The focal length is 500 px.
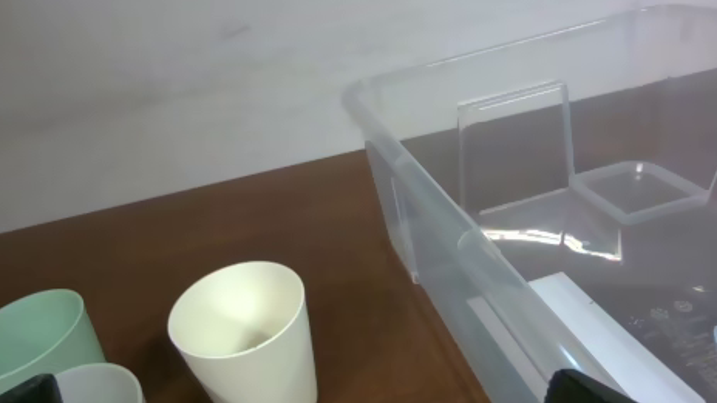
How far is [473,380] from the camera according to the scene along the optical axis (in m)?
0.30

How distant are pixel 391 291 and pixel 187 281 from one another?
0.613 ft

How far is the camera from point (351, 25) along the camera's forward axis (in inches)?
22.34

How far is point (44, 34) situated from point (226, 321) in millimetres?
425

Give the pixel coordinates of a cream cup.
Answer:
(244, 348)

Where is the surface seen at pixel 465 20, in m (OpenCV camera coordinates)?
(0.118, -0.202, 0.584)

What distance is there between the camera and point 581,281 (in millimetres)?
355

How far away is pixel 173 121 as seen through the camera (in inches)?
22.91

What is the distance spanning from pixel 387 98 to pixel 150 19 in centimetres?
30.0

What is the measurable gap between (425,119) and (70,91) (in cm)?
40.9

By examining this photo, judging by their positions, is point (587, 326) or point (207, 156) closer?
point (587, 326)

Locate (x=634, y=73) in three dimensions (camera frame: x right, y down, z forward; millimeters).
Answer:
(228, -106, 443)

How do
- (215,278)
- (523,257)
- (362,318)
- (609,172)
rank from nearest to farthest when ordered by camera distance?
(215,278) → (362,318) → (523,257) → (609,172)

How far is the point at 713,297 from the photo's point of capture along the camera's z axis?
0.33m

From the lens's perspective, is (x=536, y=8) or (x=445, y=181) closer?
(x=445, y=181)

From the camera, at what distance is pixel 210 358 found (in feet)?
0.76

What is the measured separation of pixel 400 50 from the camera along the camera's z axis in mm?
588

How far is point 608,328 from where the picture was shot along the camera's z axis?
1.037ft
